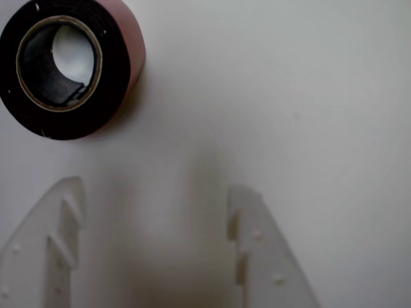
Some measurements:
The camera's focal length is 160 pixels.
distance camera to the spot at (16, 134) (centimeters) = 12
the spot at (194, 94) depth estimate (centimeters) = 11
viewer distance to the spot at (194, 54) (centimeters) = 11
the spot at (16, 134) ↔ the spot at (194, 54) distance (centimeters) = 15
